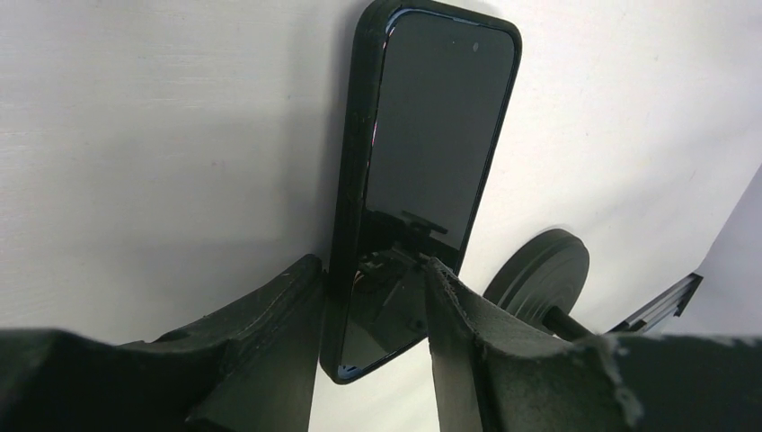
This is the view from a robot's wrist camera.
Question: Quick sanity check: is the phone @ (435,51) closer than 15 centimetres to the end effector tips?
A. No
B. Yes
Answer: B

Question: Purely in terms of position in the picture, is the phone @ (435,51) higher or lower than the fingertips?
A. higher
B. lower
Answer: A

